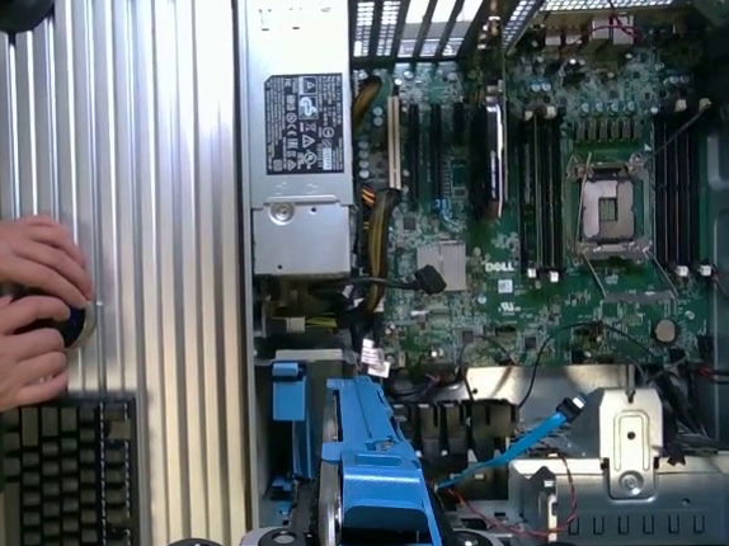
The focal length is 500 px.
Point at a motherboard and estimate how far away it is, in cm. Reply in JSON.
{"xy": [589, 234], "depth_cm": 45.9}
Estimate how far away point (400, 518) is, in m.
0.11
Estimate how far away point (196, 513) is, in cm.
50.2
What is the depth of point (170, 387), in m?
0.50
